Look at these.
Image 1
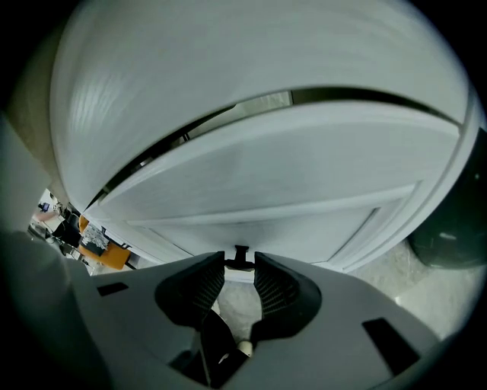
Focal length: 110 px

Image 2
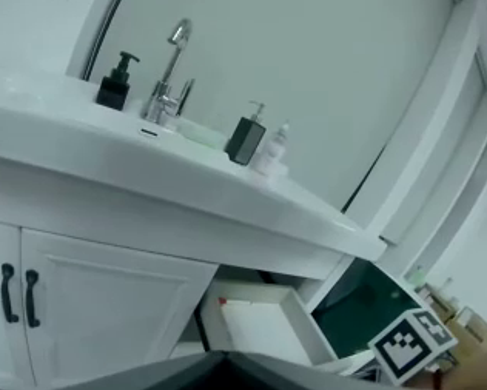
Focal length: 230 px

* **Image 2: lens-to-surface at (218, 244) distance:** 0.347 m
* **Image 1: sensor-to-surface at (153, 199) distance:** 0.085 m
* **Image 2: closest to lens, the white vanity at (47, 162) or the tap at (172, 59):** the white vanity
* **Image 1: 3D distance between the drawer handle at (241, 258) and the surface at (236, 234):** 0.030 m
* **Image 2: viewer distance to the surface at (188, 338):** 0.431 m
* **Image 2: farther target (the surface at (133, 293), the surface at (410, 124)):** the surface at (410, 124)
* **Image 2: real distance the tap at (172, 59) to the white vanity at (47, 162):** 0.499 m
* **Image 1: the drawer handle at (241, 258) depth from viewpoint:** 0.107 m
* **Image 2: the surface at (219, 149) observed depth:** 0.721 m
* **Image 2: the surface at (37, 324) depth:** 0.257 m
